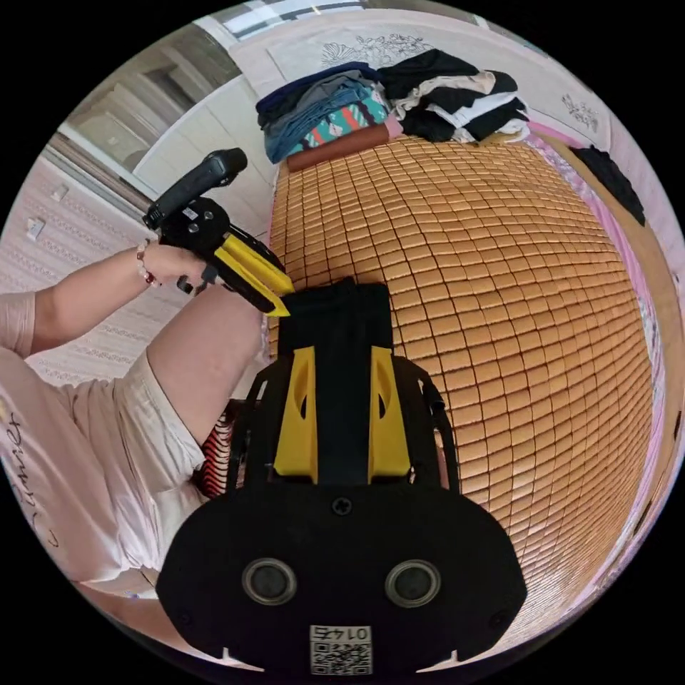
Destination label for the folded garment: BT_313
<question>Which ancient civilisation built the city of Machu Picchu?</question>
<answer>Machu Picchu was built by the Inca civilisation.</answer>
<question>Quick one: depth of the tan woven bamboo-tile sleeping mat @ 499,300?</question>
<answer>22.1 centimetres</answer>
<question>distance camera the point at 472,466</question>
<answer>18.9 centimetres</answer>
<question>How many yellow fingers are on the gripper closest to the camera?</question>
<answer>The closest gripper has two yellow fingers.</answer>
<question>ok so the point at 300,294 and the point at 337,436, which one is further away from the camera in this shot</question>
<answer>The point at 300,294</answer>
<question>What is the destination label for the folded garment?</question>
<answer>BT_313</answer>
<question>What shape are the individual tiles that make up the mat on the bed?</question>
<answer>Small rectangles</answer>
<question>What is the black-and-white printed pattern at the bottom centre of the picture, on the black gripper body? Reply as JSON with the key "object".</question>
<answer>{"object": "QR code"}</answer>
